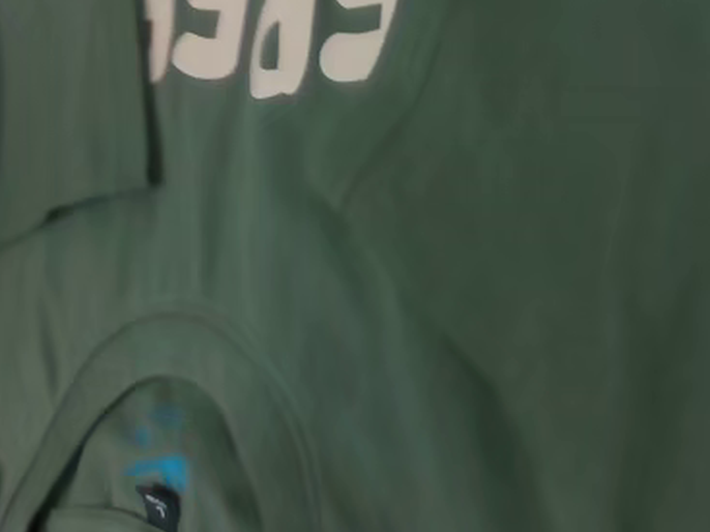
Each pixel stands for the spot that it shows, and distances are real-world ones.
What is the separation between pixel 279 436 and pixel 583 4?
0.467 feet

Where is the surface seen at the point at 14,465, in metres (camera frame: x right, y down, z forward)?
(-0.124, 0.073, 0.445)

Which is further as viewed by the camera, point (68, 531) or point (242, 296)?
point (68, 531)

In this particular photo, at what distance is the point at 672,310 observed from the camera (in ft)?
0.752

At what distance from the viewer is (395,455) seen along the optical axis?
28.5 centimetres

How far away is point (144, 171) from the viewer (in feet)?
1.294

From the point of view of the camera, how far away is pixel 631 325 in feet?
0.772

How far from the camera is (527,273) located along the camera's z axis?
0.259m

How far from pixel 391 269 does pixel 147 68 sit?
5.95 inches

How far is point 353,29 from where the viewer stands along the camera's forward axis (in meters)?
0.317

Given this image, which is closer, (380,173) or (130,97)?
(380,173)

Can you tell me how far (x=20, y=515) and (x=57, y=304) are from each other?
76mm

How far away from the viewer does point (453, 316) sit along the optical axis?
0.276 meters

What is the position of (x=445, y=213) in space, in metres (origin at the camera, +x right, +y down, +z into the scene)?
(0.022, -0.013, 0.280)

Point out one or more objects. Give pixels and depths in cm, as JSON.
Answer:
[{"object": "shirt", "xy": [600, 180], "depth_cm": 24.5}]

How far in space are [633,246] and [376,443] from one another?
3.53 inches

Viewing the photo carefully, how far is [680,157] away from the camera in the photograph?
0.231 m

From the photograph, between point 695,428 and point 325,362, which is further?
point 325,362
